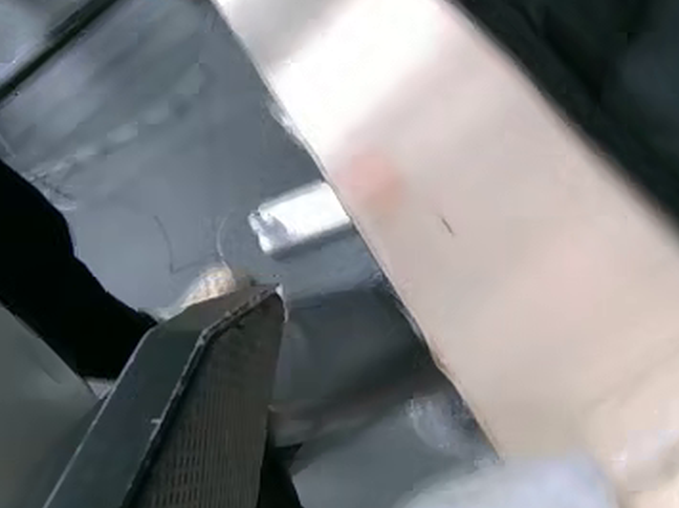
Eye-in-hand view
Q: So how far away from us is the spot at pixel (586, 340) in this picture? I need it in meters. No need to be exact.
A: I'd estimate 0.24 m.
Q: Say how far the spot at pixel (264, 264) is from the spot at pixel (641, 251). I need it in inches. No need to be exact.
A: It comes to 42 in.
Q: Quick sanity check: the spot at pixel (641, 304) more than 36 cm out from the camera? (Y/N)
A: N
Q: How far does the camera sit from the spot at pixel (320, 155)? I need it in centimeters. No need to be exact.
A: 34 cm from the camera.
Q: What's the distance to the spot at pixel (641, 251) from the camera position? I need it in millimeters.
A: Close to 248 mm.
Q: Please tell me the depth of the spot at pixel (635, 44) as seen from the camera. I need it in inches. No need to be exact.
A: Somewhere near 10 in.
